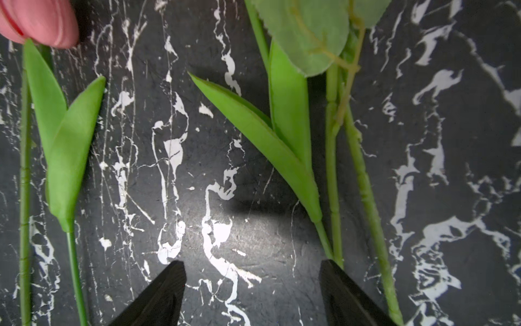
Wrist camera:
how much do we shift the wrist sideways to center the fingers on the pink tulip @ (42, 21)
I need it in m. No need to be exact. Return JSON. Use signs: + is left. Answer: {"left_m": 0.12}
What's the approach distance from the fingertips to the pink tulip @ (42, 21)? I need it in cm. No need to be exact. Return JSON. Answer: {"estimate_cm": 6}
